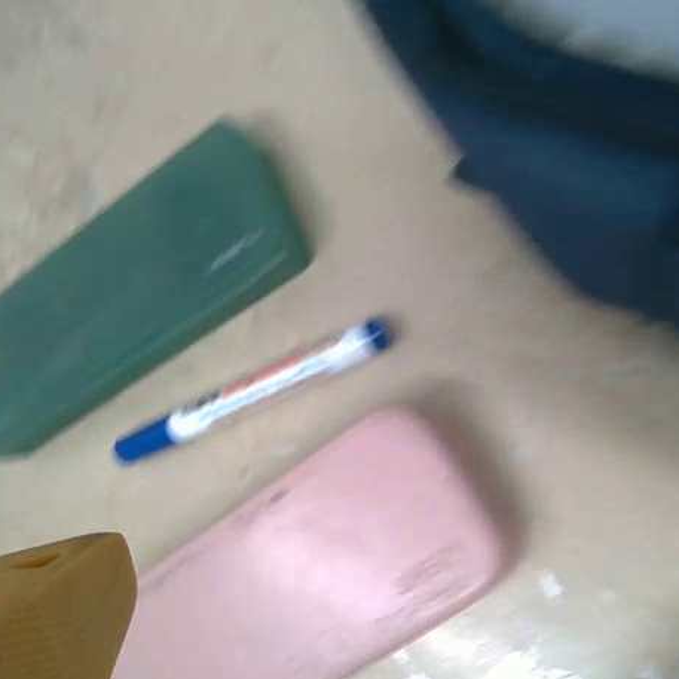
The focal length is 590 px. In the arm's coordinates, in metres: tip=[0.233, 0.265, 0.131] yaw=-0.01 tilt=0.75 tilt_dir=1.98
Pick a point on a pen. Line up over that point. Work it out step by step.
Pen: pixel (250, 388)
Going straight down, the gripper lands at: (536, 515)
Error right in the picture: about -0.111 m
Error up in the picture: about 0.048 m
Picture right, in the arm's axes = (cos(yaw), sin(yaw)) = (cos(-0.01), sin(-0.01)) = (1.000, -0.010)
Picture up, in the arm's axes = (-sin(yaw), cos(yaw)) = (0.010, 1.000)
Move = error right * picture right + error up * picture up = -0.111 * (1.000, -0.010) + 0.048 * (0.010, 1.000) = (-0.111, 0.049) m
New position = tip + move = (0.233, 0.265) + (-0.111, 0.049) = (0.122, 0.314) m
Distance to move = sqrt((-0.111)^2 + 0.049^2) = 0.121 m
Lined up to begin with (within 0.02 m)? 0.121 >= 0.02, so no
